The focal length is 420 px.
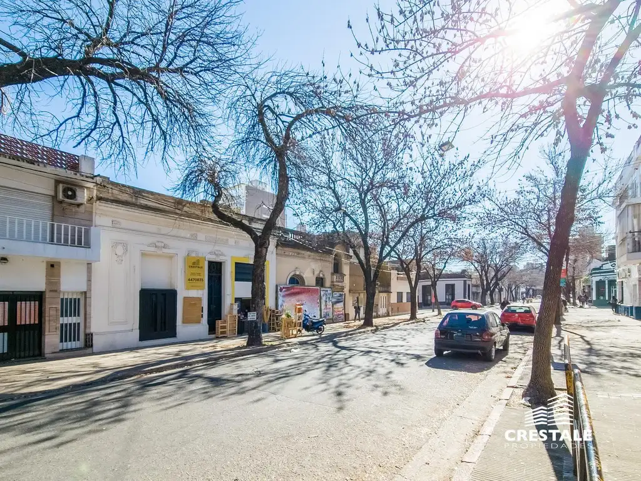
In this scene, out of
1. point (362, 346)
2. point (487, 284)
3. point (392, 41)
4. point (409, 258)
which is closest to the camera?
point (392, 41)

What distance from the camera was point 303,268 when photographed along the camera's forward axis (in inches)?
1027

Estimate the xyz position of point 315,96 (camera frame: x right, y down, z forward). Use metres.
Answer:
(-0.16, -4.23, 12.28)

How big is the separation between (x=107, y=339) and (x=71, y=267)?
2823 millimetres

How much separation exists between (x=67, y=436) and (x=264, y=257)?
10.4 meters

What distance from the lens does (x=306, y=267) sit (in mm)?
26422

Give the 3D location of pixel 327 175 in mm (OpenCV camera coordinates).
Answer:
(362, -3286, 21031)

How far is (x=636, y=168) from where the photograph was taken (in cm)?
2547

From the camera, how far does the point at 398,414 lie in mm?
6547

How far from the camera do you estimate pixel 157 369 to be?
34.4 ft

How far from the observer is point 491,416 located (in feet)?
20.7

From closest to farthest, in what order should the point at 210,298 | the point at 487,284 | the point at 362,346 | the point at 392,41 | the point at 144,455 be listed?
1. the point at 144,455
2. the point at 392,41
3. the point at 362,346
4. the point at 210,298
5. the point at 487,284

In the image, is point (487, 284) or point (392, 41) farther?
point (487, 284)

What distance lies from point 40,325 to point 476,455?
13.1 meters

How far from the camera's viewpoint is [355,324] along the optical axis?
88.8ft

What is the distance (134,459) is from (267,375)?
494 cm

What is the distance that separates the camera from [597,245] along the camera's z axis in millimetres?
33562

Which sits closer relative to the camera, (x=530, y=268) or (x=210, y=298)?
(x=210, y=298)

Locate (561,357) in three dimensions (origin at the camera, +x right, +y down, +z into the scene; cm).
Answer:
(702, 341, 1222)

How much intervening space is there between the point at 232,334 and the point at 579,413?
56.8ft

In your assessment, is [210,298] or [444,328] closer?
[444,328]

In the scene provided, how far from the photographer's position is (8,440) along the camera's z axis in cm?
525

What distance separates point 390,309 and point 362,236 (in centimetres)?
1811
